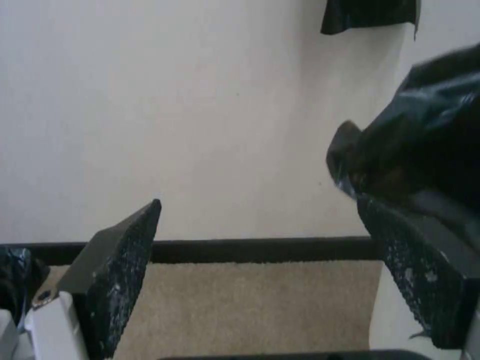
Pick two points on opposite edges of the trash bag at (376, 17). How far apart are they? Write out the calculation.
Physical span ≈ 17.1 cm
Opposite edges: (323, 17), (418, 17)
Apparent span = 418 − 323 = 95 px
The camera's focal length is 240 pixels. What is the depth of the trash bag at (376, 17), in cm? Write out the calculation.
Depth = focal length × physical span ÷ apparent span = 240 × 17.1 ÷ 95 = 43.2 cm
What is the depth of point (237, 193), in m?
0.594
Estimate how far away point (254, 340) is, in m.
0.498
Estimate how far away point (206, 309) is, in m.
0.550
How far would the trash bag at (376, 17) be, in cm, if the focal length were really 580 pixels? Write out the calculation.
Depth = focal length × physical span ÷ apparent span = 580 × 17.1 ÷ 95 = 104.4 cm
